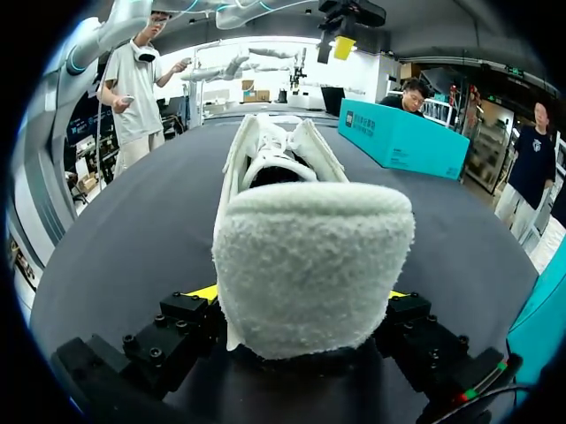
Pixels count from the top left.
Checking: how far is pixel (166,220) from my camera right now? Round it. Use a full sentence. From where the picture was taken, pixel (166,220) is about 19 centimeters away.
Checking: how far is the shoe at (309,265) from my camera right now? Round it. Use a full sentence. From where the picture was taken, the shoe at (309,265) is about 5 centimeters away.
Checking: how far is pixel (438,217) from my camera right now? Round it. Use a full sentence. From where the picture was taken, pixel (438,217) is about 23 centimeters away.
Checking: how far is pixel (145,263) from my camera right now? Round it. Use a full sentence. From where the picture was taken, pixel (145,263) is about 14 centimeters away.
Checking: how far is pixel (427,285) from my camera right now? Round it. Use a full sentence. From where the picture was taken, pixel (427,285) is about 14 centimeters away.
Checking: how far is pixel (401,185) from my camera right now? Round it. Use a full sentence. From where the picture was taken, pixel (401,185) is about 31 centimeters away.
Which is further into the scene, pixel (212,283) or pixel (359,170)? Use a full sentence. Ranking pixel (212,283) and pixel (359,170) by depth, the farther comes out as pixel (359,170).
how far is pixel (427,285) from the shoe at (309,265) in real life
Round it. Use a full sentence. Between the shoe at (309,265) and pixel (427,285), the distance is 16 centimeters.
